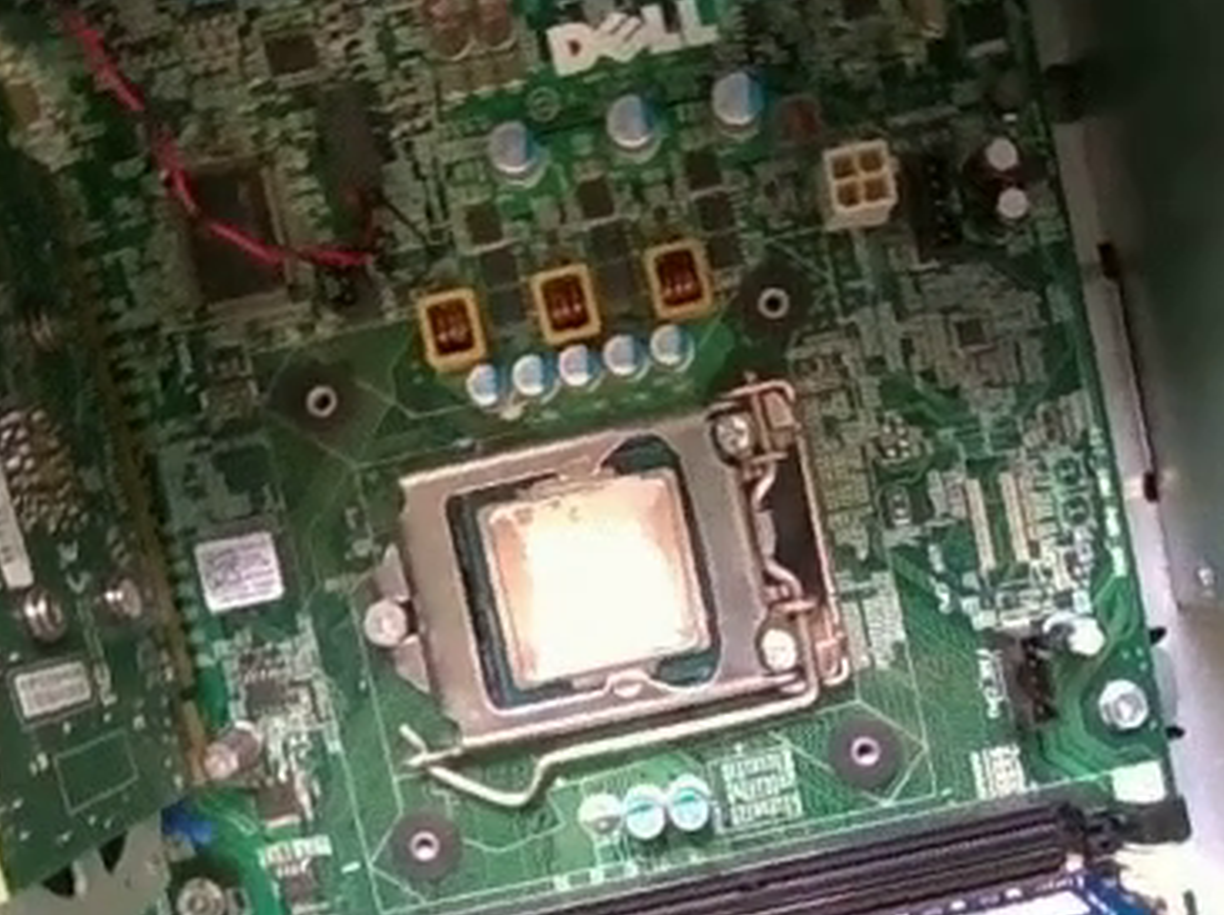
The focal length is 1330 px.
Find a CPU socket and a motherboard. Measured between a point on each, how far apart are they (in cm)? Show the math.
CPU socket: at (591, 594), depth ≈ 21.3 cm
Motherboard: at (427, 444), depth ≈ 21.6 cm
Offset across the image ≈ 3.7 cm
Depth offset = 21.6 − 21.3 = 0.3 cm
Distance = √(offset across the image² + depth offset²) = √(3.7² + 0.3²) = 3.7 cm
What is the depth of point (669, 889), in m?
0.217
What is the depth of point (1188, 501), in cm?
21.5
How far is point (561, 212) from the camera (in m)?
0.214
